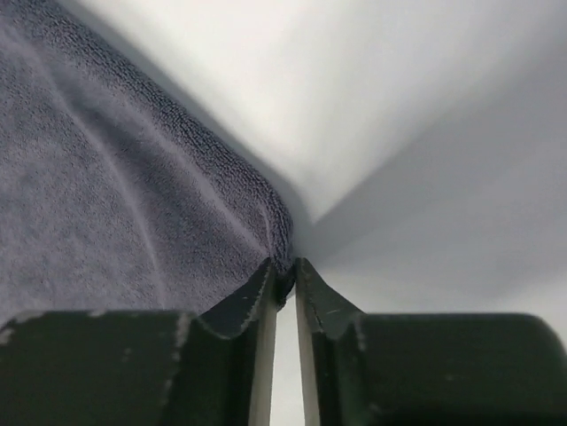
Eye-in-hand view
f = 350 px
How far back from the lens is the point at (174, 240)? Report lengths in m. 0.180m.
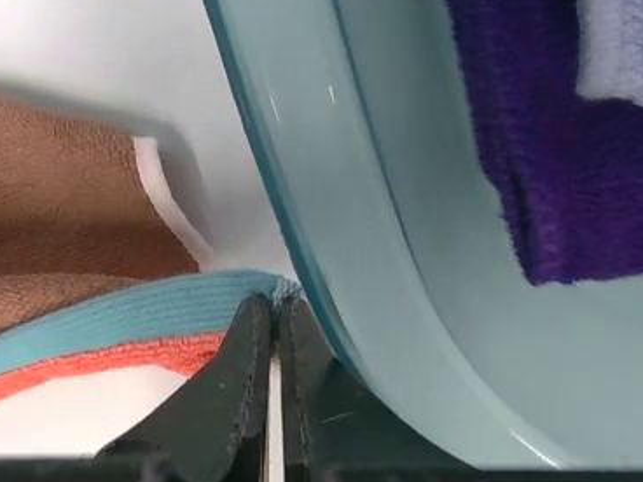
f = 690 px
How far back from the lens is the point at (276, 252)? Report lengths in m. 0.208m.
